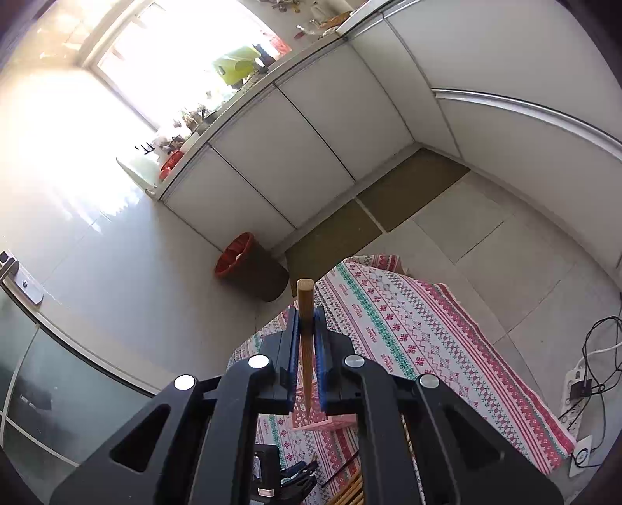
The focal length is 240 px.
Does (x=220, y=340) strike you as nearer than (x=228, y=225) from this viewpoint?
Yes

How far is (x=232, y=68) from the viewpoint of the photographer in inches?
36.76

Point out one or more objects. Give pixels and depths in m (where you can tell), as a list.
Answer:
- red bin [249, 267]: 1.052 m
- basket [311, 420]
- brown chopstick [305, 310]: 0.112 m

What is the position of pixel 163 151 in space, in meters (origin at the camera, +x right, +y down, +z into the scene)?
(-0.990, -0.726, 1.321)

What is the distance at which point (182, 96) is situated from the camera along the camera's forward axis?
122.3 centimetres

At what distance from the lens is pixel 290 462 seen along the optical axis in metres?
0.341

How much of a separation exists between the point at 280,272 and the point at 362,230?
444mm

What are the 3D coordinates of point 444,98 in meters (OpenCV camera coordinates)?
(0.453, -0.522, 0.563)

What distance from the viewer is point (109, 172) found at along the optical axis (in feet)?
2.609

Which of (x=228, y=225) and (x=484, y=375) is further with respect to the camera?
(x=228, y=225)

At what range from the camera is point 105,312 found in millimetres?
516

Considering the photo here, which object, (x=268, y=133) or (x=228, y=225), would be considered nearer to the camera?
(x=268, y=133)

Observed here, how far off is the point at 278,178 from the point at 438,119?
0.767 m

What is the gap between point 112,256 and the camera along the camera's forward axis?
2.127ft

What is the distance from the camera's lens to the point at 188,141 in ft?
3.635

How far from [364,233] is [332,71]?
0.763 m

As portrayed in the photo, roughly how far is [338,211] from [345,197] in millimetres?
91

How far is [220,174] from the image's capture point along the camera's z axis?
1.042 m
